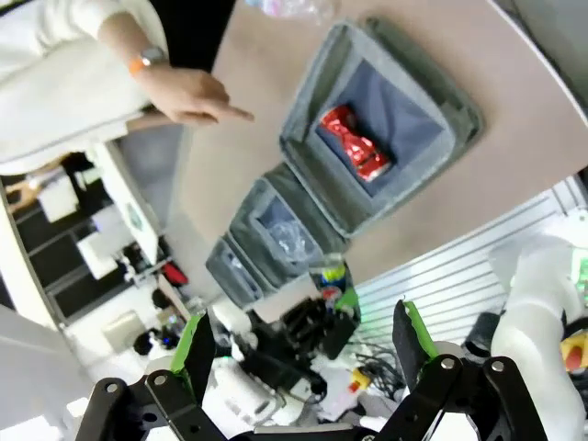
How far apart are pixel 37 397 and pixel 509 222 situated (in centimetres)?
371.0

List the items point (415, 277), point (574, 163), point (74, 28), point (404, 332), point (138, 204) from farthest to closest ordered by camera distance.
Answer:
point (138, 204) > point (415, 277) > point (74, 28) > point (574, 163) > point (404, 332)

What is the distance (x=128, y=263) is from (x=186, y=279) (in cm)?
109.3

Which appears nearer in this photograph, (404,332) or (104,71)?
(404,332)

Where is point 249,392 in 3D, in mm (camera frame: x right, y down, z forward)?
(-49, 184, 348)

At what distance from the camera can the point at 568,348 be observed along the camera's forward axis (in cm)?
46.6

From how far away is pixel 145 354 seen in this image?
5.50 metres

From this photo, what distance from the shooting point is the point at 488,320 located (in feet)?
2.12

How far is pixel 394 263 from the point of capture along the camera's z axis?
61.5 cm

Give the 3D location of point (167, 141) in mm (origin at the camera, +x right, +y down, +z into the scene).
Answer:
(-1347, -950, 3385)

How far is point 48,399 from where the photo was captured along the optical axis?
2.48m

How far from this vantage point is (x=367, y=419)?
45.32 inches

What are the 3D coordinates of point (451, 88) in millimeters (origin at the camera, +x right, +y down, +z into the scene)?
(203, -179, 372)

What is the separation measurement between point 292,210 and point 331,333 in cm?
29.1

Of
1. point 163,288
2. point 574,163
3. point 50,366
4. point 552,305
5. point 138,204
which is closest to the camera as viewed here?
point 574,163

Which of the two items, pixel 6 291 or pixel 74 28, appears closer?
pixel 74 28

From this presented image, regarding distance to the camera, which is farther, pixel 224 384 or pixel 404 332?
pixel 224 384

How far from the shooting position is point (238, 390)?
0.35m

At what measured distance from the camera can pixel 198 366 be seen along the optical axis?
0.383 feet

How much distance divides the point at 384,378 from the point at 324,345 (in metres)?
0.82

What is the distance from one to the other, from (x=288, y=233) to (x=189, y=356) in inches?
25.63

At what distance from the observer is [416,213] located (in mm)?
524

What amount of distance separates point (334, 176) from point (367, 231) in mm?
121
